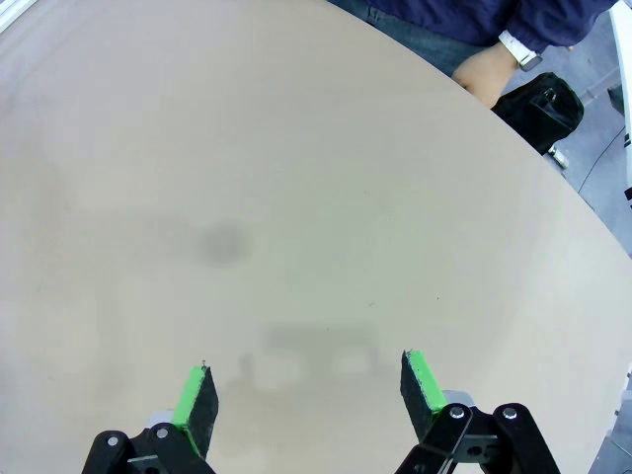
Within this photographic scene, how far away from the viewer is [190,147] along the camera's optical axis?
0.255 m

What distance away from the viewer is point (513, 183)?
0.295 metres

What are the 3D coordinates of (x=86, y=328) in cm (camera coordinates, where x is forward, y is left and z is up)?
(22.2, 17.1, -6.3)

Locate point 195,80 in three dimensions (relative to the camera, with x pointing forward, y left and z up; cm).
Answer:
(26.4, 10.1, 13.6)

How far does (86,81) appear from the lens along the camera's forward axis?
249 millimetres

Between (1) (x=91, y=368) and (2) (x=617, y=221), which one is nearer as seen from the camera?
(1) (x=91, y=368)

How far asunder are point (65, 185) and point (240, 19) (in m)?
0.212

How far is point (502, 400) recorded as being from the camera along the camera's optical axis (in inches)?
10.27

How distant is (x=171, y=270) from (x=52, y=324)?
111 mm

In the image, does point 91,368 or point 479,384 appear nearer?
point 91,368

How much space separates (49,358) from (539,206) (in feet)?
1.467

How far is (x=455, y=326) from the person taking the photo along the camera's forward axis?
26.5 centimetres

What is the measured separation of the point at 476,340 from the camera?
0.871ft

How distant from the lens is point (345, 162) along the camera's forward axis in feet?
0.892

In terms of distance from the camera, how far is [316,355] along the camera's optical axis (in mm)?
246

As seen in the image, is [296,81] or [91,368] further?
[296,81]

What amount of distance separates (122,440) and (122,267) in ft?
0.605

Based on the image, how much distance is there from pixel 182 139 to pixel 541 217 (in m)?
0.326

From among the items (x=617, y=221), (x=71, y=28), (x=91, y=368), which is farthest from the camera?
(x=617, y=221)

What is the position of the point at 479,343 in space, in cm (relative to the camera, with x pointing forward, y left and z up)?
(26.6, -13.4, -8.1)

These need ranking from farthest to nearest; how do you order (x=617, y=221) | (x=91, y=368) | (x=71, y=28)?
1. (x=617, y=221)
2. (x=71, y=28)
3. (x=91, y=368)

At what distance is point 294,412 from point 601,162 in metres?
1.717

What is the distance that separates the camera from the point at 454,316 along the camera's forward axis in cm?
26.6
